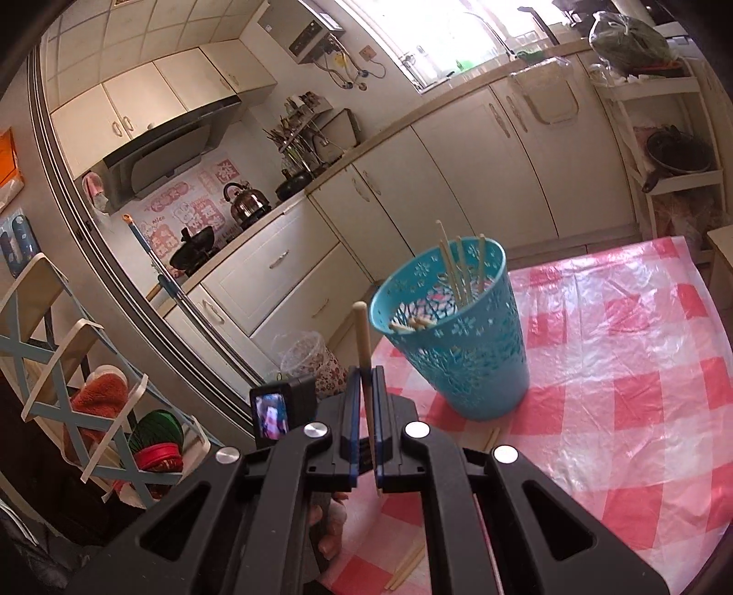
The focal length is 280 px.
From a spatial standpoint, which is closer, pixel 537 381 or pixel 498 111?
pixel 537 381

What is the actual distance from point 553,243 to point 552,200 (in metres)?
0.204

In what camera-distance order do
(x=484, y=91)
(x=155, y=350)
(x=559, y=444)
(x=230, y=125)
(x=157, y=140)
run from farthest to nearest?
(x=230, y=125), (x=157, y=140), (x=484, y=91), (x=155, y=350), (x=559, y=444)

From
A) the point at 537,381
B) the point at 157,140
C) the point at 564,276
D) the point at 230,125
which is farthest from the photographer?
the point at 230,125

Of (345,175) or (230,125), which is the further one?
(230,125)

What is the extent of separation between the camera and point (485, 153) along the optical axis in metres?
0.882

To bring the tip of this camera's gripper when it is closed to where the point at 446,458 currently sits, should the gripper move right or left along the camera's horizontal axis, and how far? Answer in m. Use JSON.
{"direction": "right", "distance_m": 0.020}

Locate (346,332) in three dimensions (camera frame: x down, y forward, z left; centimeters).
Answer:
(14.8, 160.3, 11.5)

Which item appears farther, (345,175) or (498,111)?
(345,175)

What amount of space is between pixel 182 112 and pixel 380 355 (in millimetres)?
1734

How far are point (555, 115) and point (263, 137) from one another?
1.964 m

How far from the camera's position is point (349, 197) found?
54.17 inches

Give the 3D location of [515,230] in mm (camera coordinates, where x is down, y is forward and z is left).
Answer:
(-320, 1046, -630)

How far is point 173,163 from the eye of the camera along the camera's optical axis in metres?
1.308

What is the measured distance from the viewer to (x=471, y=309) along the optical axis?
0.601ft

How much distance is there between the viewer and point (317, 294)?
1477 millimetres

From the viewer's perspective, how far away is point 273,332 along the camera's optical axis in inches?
50.31

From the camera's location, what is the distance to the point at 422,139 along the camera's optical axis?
38.40 inches

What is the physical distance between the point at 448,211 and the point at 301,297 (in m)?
0.828

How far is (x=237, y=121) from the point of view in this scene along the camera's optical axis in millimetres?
1693

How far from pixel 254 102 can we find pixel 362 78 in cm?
88.3

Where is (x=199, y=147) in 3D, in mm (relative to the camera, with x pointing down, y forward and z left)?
(-1055, 1407, 1108)

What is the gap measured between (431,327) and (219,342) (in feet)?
2.561

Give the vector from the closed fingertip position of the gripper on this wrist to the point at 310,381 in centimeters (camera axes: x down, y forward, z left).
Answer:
(3.0, 10.9, 5.0)

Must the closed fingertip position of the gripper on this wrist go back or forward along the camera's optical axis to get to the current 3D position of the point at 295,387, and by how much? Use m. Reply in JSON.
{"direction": "forward", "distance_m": 0.097}

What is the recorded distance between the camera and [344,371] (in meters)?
1.191

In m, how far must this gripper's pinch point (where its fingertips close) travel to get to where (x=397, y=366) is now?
0.304
